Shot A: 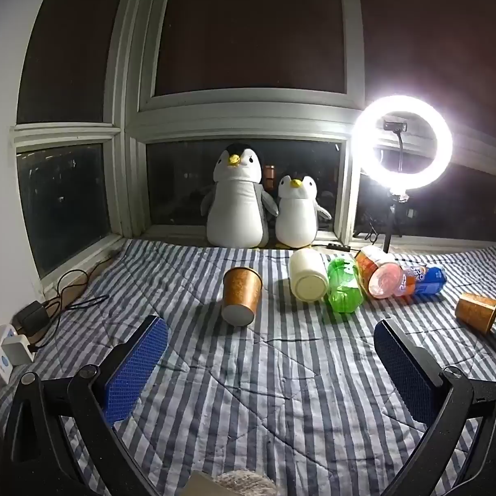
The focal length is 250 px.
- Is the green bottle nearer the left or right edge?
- right
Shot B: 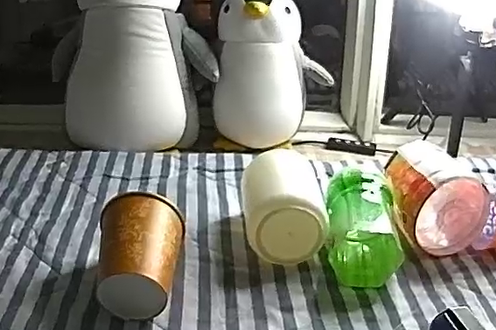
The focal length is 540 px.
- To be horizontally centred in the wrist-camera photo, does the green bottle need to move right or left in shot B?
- left
